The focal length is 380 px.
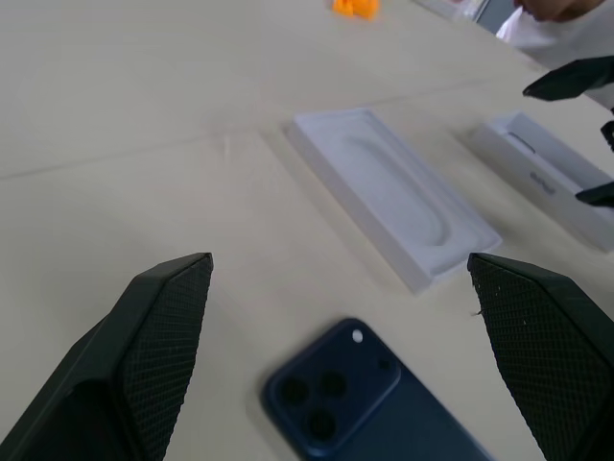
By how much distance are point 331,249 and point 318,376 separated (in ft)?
0.299

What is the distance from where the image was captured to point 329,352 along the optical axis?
200 millimetres

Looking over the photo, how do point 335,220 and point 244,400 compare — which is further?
point 335,220

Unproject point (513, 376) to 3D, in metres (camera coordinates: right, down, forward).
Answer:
(0.045, 0.031, 0.081)

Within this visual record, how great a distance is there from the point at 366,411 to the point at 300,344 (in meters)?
0.047

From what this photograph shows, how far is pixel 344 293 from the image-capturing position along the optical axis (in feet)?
0.778

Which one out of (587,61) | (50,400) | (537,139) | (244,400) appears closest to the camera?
(50,400)

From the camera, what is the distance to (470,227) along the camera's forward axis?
314 mm

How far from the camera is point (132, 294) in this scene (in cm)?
7.2

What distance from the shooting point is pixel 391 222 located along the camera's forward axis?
0.947ft

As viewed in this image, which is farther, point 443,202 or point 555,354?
point 443,202

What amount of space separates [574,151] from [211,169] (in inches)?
16.04

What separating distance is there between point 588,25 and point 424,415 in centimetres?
98.8

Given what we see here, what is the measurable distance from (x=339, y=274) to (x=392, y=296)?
0.126 ft

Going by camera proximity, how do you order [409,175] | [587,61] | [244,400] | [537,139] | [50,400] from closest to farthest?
1. [50,400]
2. [244,400]
3. [587,61]
4. [409,175]
5. [537,139]

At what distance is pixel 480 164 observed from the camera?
0.385 metres

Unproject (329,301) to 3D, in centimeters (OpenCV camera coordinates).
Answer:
(1.4, 4.2, 23.0)

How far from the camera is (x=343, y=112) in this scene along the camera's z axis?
0.354m

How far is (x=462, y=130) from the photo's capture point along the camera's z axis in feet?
1.380

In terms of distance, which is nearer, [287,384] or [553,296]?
[553,296]

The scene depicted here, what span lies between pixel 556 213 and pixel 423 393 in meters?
0.270

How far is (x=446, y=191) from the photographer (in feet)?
1.090

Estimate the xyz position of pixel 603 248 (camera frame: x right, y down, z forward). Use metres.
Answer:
(0.282, 0.016, 0.354)
